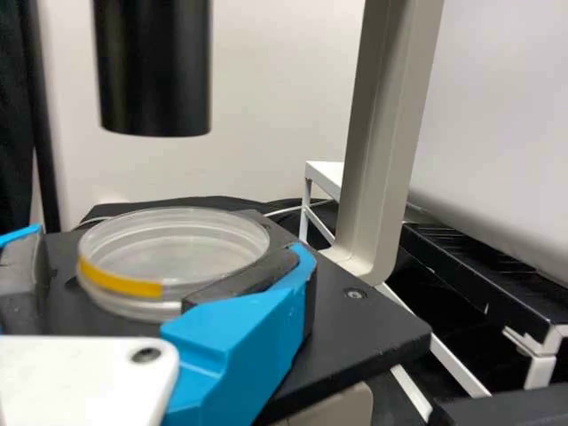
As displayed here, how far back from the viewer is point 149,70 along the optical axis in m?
0.134

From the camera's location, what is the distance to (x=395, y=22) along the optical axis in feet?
0.711

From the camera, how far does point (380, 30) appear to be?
0.225 m

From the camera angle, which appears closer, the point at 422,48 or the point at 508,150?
the point at 422,48

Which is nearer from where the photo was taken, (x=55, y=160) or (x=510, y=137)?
(x=510, y=137)

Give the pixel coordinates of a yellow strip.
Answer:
[127,283]

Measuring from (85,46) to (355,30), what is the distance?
0.530 m

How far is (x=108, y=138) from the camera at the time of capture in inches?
30.21

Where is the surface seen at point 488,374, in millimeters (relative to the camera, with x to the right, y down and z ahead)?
(161, 127, 311)

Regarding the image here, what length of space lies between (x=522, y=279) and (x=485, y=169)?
0.280 ft

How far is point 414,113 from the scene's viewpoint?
0.752ft

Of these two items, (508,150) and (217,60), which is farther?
(217,60)

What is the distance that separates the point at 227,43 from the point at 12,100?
38.6 centimetres

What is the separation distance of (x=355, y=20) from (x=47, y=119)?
2.068 feet

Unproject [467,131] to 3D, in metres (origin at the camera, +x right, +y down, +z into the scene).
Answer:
(0.142, -0.060, 0.307)

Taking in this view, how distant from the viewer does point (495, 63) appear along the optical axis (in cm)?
28.0

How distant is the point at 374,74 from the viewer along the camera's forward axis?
23.4 cm

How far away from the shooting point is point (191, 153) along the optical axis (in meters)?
0.841
